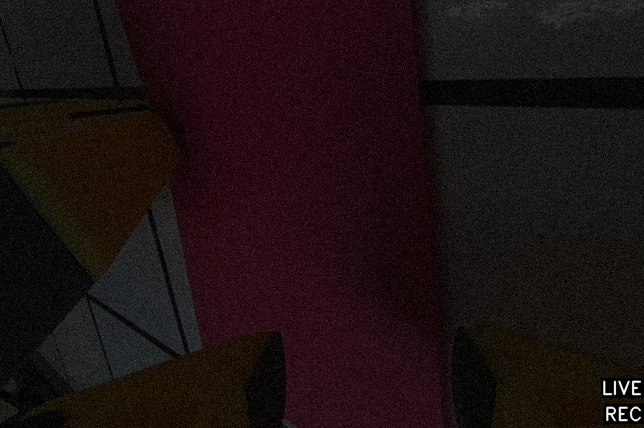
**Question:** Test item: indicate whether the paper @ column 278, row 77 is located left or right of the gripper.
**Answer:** left

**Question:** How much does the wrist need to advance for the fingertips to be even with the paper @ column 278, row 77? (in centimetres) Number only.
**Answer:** 3.6

